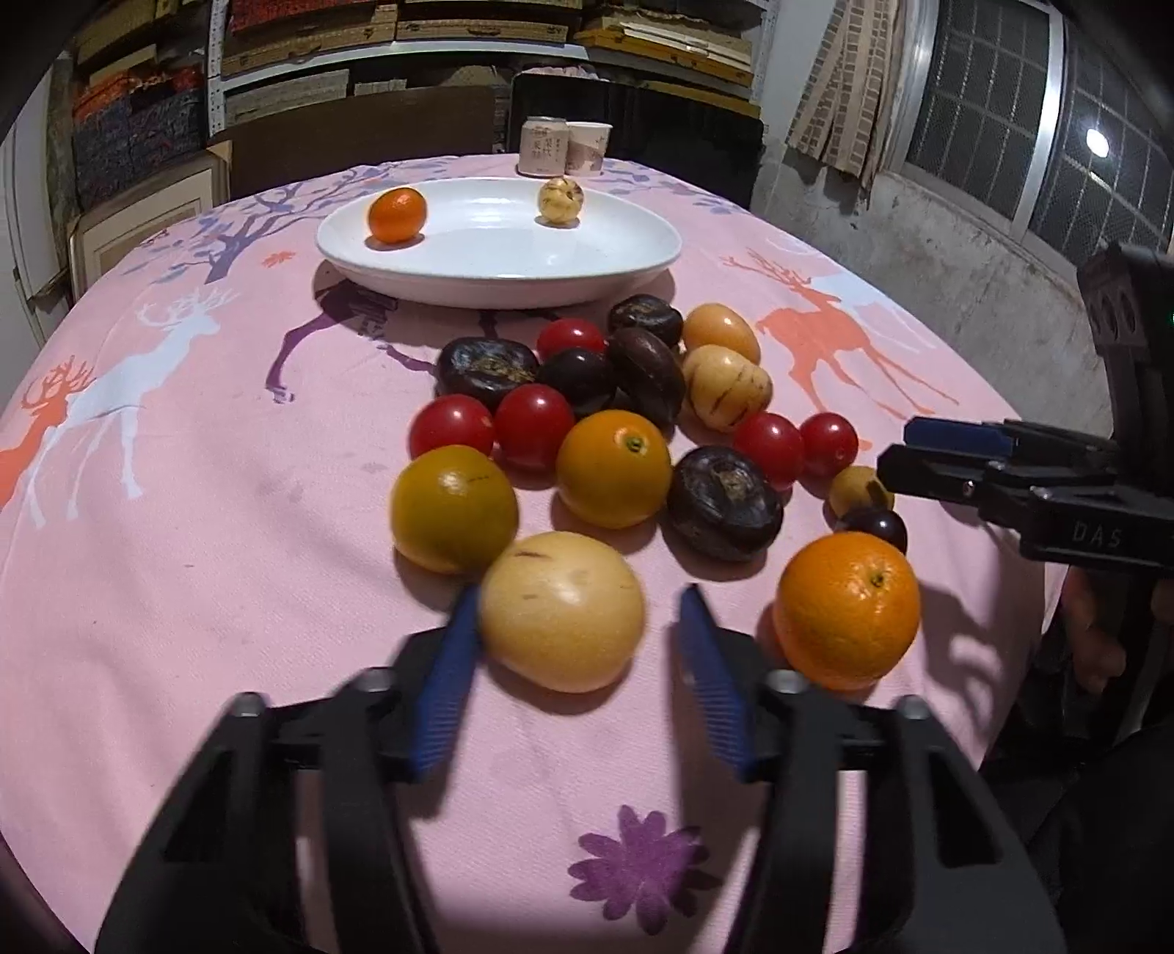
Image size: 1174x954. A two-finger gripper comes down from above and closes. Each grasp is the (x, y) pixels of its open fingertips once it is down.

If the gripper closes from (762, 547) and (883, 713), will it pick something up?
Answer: Yes

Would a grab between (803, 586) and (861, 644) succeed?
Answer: No

